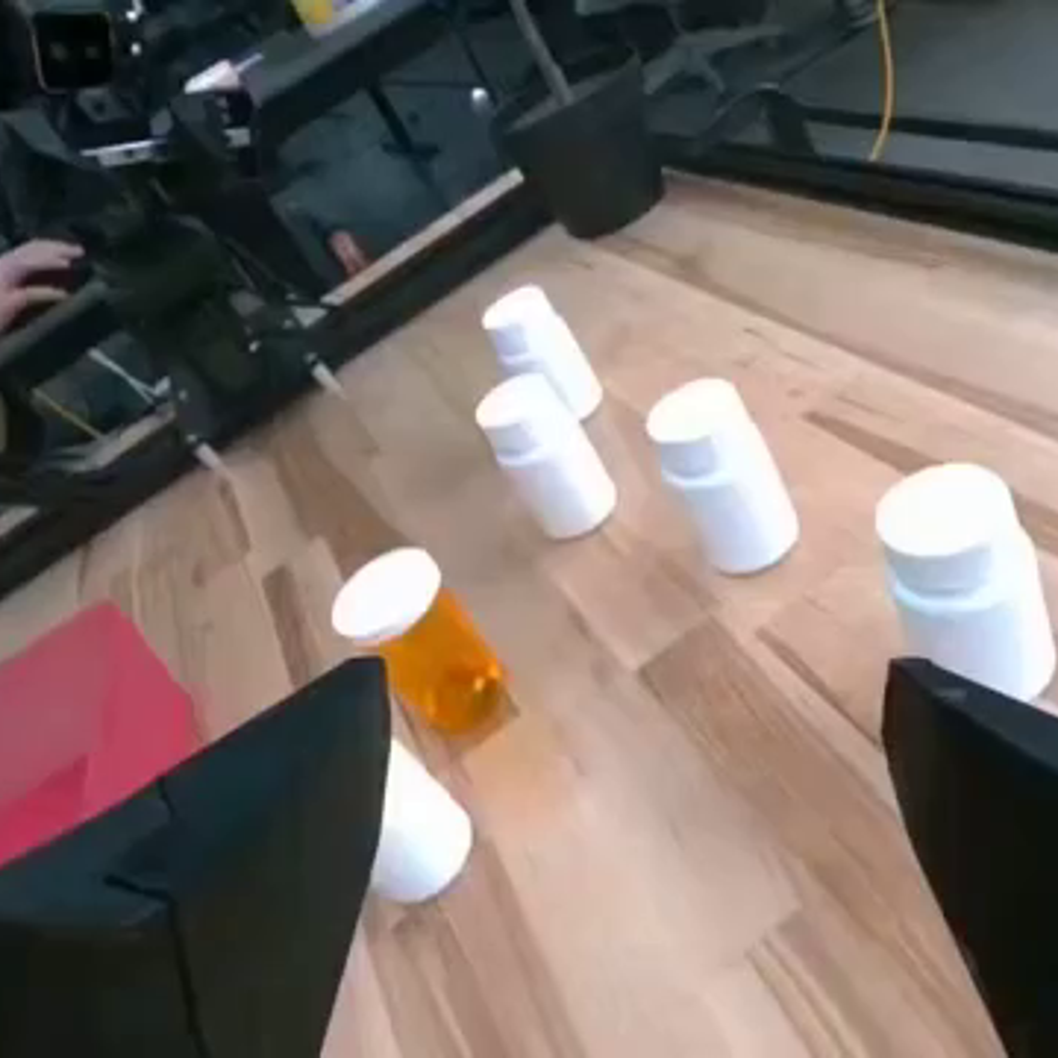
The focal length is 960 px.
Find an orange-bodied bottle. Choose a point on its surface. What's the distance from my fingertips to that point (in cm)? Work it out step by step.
Where the fingertips would meet: at (653, 694), depth ≈ 10.9 cm
Orange-bodied bottle: at (404, 618), depth ≈ 35.0 cm
Forward = object depth − fingertip depth = 35.0 − 10.9 = 24.1 cm
Right of the fingertips ≈ -6.8 cm
Down from the fingertips ≈ 1.3 cm
Total distance = √(forward² + right² + down²) = √(24.1² + (-6.8)² + 1.3²) = 25.1 cm
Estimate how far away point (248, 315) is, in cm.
72.4
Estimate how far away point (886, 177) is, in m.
0.54
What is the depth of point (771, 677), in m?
0.34
